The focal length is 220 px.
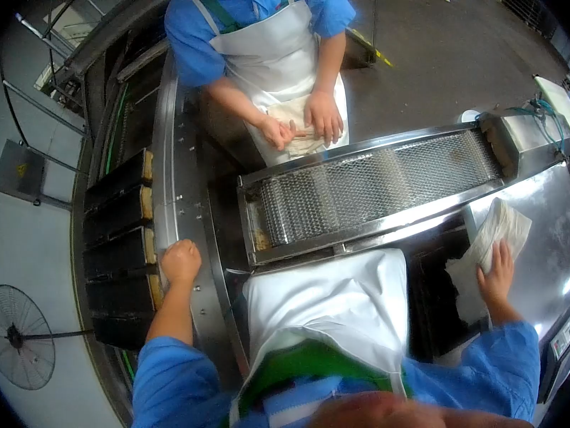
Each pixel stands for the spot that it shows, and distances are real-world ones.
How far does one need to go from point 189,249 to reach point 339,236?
1.073 feet

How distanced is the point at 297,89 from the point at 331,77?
0.359 ft

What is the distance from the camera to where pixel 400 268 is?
21.47 inches

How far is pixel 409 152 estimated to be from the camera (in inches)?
17.59

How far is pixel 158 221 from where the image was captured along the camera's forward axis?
1.547ft

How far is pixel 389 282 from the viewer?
50.4 centimetres

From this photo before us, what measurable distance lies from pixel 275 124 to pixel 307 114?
0.362ft

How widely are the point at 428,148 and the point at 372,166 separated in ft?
0.539

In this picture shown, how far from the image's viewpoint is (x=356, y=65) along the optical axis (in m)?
1.381

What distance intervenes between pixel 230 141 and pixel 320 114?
495 mm

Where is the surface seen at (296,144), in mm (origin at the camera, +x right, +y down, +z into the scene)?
(34, -206, 631)

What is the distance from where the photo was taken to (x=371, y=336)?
1.287 feet

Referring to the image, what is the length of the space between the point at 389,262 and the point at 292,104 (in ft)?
1.807

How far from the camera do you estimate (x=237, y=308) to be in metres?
0.983

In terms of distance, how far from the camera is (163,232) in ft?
1.526

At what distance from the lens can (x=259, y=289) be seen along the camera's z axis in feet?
1.970

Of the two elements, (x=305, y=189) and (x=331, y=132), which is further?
(x=331, y=132)

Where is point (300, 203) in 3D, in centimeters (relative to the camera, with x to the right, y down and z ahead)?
(3.4, -2.3, 48.1)

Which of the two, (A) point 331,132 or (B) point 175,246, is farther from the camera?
(A) point 331,132

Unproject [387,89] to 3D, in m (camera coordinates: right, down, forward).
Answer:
(0.797, -0.964, 1.354)
